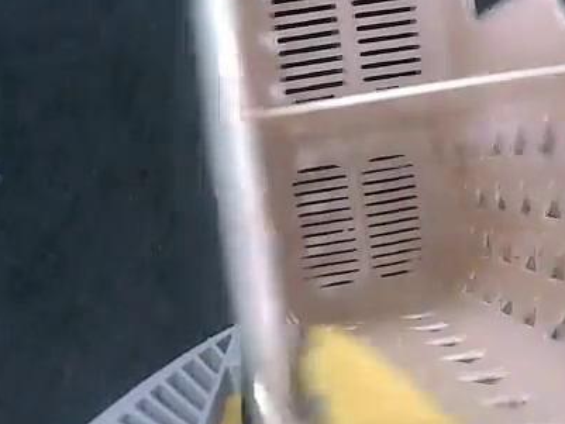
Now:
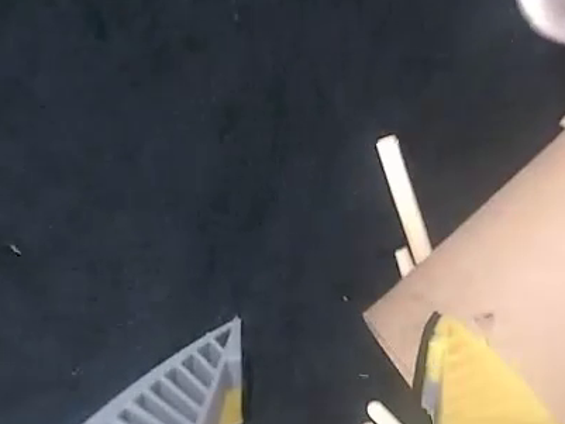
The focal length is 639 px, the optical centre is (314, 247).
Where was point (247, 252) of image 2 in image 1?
out of view
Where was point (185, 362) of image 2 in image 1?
on the gripper
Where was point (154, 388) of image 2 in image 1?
on the gripper
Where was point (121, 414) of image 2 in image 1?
on the gripper
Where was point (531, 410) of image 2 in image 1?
on the gripper
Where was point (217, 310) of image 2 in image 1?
out of view
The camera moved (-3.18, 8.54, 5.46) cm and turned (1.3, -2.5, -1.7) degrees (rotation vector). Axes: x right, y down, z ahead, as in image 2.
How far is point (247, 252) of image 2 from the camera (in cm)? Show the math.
Match in image 1: out of view, so can't triangulate
Depth by eye ≈ 20.2 cm
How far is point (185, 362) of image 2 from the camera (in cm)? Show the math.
Match in image 1: it moves with the camera, so can't triangulate
Depth by eye ≈ 11.8 cm
